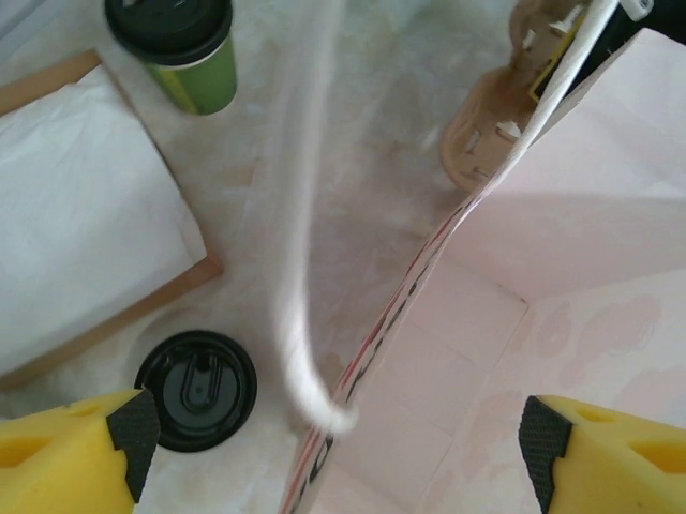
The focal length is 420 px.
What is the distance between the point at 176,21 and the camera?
0.922 feet

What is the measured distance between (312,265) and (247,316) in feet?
0.238

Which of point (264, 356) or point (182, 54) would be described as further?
point (264, 356)

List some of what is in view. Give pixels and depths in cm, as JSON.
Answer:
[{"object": "wooden tray", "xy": [184, 283], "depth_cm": 33.9}, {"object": "coffee cup", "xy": [177, 48], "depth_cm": 28.8}]

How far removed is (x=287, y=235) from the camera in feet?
1.250

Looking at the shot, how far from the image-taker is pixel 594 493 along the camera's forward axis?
0.069 metres

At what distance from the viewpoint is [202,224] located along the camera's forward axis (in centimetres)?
37.8

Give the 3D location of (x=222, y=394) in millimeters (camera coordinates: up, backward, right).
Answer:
(-107, -334, -90)

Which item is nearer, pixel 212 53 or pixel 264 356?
pixel 212 53

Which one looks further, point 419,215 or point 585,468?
point 419,215

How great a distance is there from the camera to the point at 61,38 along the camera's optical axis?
40.5 cm

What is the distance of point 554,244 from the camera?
0.903ft

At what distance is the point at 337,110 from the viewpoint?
0.407 metres

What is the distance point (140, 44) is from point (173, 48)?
0.022m

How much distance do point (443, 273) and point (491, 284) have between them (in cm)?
4.5

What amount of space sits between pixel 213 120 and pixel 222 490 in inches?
12.81

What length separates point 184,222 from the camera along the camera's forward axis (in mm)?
343

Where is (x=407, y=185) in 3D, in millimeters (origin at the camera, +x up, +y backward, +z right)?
(70, -396, 67)
